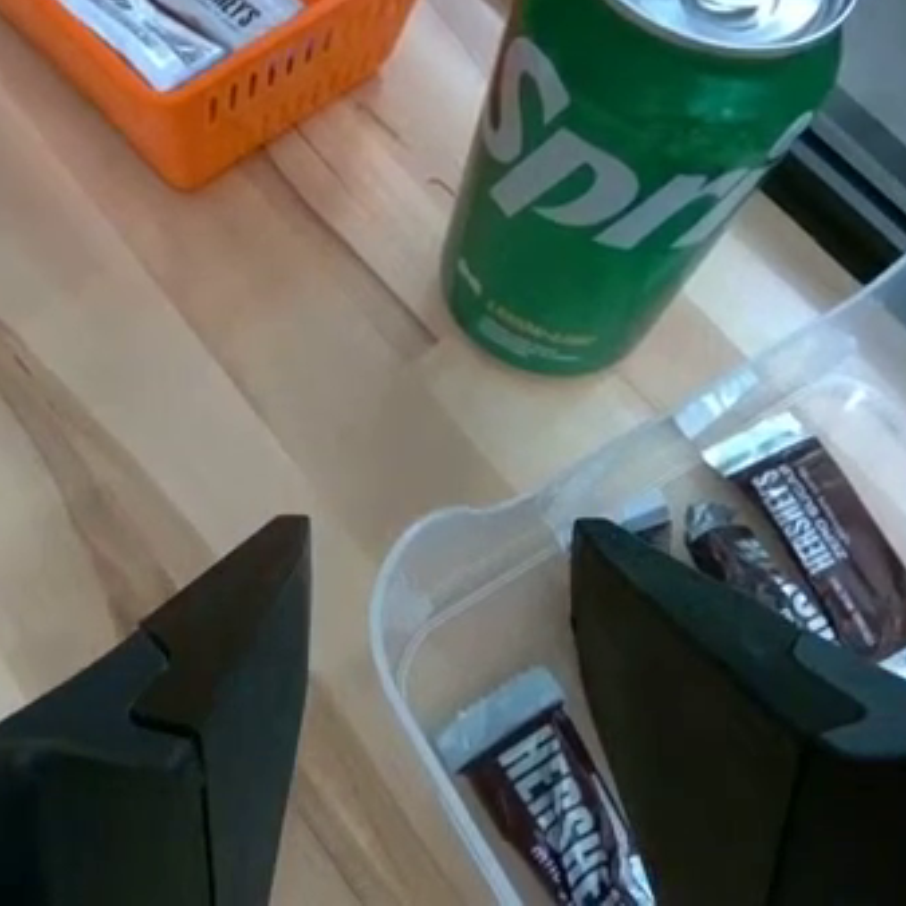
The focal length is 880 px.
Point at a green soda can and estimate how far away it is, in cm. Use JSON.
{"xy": [671, 44], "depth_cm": 14.9}
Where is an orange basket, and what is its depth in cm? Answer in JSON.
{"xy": [197, 127], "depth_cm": 23.5}
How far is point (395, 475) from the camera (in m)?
0.240
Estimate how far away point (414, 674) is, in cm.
21.9
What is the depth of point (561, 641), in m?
0.223
